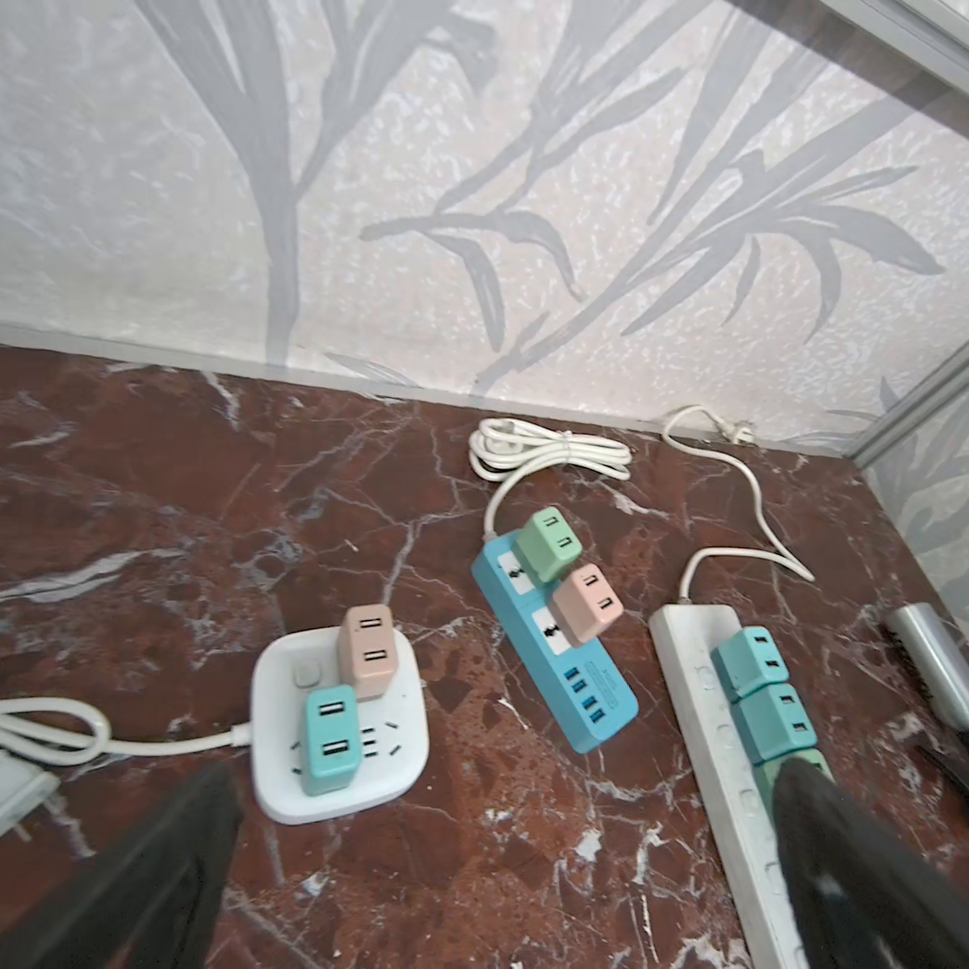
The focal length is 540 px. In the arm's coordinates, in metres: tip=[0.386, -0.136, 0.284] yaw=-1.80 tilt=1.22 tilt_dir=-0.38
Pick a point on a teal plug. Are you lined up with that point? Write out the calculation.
Teal plug: pixel (328, 731)
Spot straight below the gripper: (308, 934)
Gap right in the picture ≈ -0.015 m (as if seen from straight overhead; perspective puts the point's pixel right of the landing spot)
Gap up in the picture ≈ 0.070 m
Picture right, in the arm's axes = (cos(yaw), sin(yaw)) = (cos(-1.80), sin(-1.80)) = (-0.227, -0.974)
Picture up, in the arm's axes = (-sin(yaw), cos(yaw)) = (0.974, -0.227)
Move = gap right × picture right + gap up × picture up = -0.015 × (-0.227, -0.974) + 0.070 × (0.974, -0.227) = (0.072, -0.001) m
Goal = tip + move = (0.386, -0.136) + (0.072, -0.001) = (0.458, -0.137) m
Distance to move = √(0.072² + (-0.001)²) = 0.072 m
Lined up (within 0.02 m)? 0.072 ≥ 0.02, so no
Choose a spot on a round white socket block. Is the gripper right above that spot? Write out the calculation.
Round white socket block: pixel (392, 718)
Spot straight below the gripper: (308, 934)
Gap right in the picture ≈ 0.025 m
Gap up in the picture ≈ 0.096 m
Picture right, in the arm's axes = (cos(yaw), sin(yaw)) = (cos(-1.80), sin(-1.80)) = (-0.227, -0.974)
Picture up, in the arm's axes = (-sin(yaw), cos(yaw)) = (0.974, -0.227)
Move = gap right × picture right + gap up × picture up = 0.025 × (-0.227, -0.974) + 0.096 × (0.974, -0.227) = (0.088, -0.046) m
Goal = tip + move = (0.386, -0.136) + (0.088, -0.046) = (0.474, -0.182) m
Distance to move = √(0.088² + (-0.046)²) = 0.099 m
Lined up (within 0.02 m)? 0.099 ≥ 0.02, so no
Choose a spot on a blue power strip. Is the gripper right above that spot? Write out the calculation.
Blue power strip: pixel (592, 701)
Spot straight below the gripper: (308, 934)
Gap right in the picture ≈ 0.167 m
Gap up in the picture ≈ 0.124 m
Picture right, in the arm's axes = (cos(yaw), sin(yaw)) = (cos(-1.80), sin(-1.80)) = (-0.227, -0.974)
Picture up, in the arm's axes = (-sin(yaw), cos(yaw)) = (0.974, -0.227)
Move = gap right × picture right + gap up × picture up = 0.167 × (-0.227, -0.974) + 0.124 × (0.974, -0.227) = (0.083, -0.191) m
Goal = tip + move = (0.386, -0.136) + (0.083, -0.191) = (0.469, -0.327) m
Distance to move = √(0.083² + (-0.191)²) = 0.208 m
Lined up (within 0.02 m)? 0.208 ≥ 0.02, so no
